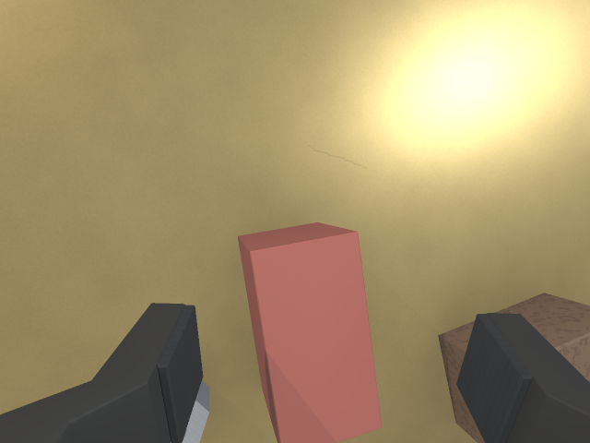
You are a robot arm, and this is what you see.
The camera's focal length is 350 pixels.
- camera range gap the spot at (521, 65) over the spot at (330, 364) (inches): 2.3
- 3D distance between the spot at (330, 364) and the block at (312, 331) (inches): 0.5
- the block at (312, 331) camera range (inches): 4.2
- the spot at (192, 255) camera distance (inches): 5.3
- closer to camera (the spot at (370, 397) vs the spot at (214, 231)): spot at (370, 397)
